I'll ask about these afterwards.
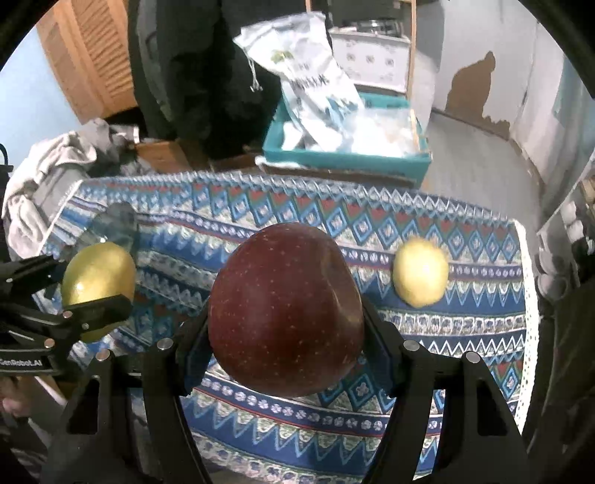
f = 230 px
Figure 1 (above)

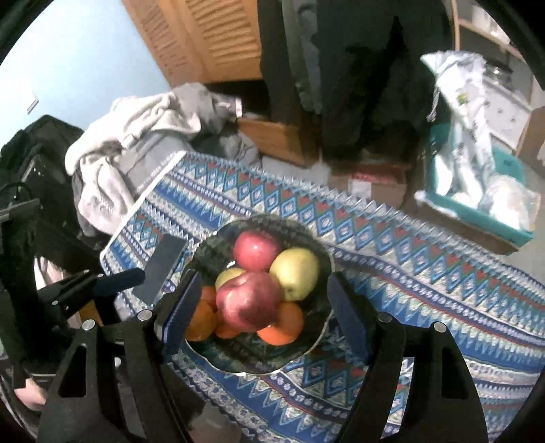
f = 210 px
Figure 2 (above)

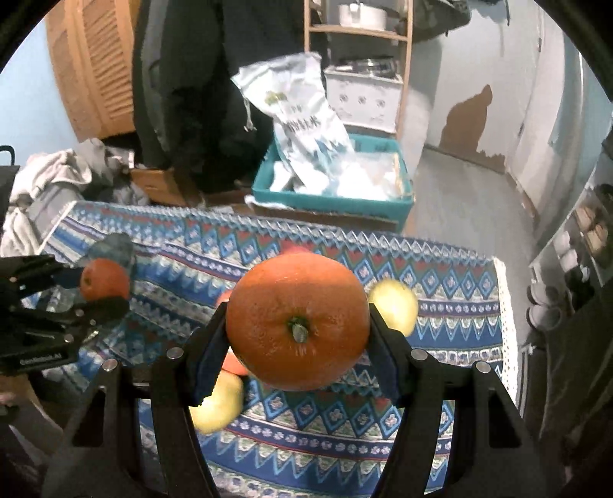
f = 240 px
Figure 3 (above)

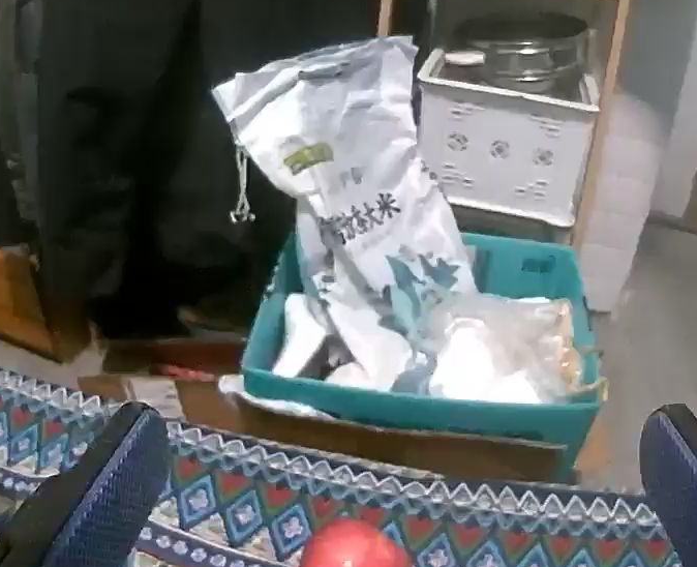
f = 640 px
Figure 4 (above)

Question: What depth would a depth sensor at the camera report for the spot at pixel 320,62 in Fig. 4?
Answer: 60.6 cm

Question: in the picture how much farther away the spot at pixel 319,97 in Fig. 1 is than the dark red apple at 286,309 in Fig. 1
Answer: 34.4 cm

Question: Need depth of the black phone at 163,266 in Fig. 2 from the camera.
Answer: 38.5 cm

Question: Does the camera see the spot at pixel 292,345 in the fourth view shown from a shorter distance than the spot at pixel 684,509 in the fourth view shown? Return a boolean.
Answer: False

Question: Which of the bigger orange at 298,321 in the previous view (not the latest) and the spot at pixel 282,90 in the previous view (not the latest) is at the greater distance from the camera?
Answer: The spot at pixel 282,90 in the previous view (not the latest)

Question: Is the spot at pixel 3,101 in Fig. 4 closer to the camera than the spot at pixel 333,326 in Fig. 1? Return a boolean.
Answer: False

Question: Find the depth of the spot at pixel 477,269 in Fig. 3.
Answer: 30.1 cm

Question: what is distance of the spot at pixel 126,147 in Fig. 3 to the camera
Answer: 85.6 cm

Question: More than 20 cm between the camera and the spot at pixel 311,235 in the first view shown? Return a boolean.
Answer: False

